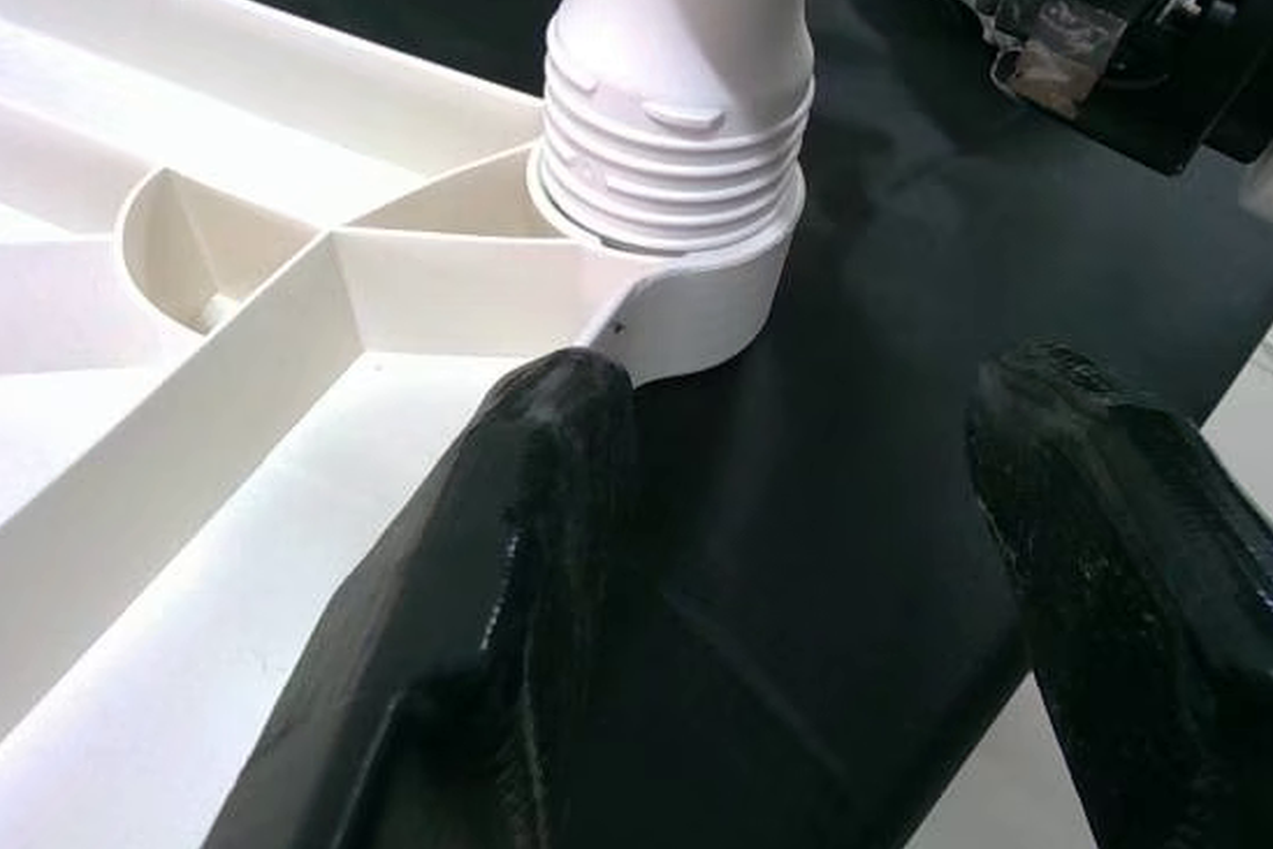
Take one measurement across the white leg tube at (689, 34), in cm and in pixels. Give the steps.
Physical span ~ 4.7 cm
Opposite edges: (555, 17), (810, 50)
Span in pixels = sqrt((810 - 555)**2 + (50 - 17)**2) = 257 px
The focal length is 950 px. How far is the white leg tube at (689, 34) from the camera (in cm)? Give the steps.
Distance = focal length * physical span / span in pixels = 950 * 4.7 / 257 = 17.4 cm
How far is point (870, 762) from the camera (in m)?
0.160
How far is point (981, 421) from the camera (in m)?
0.098
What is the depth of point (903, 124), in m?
0.293
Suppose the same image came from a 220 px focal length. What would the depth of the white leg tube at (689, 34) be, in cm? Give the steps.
Distance = focal length * physical span / span in pixels = 220 * 4.7 / 257 = 4.0 cm
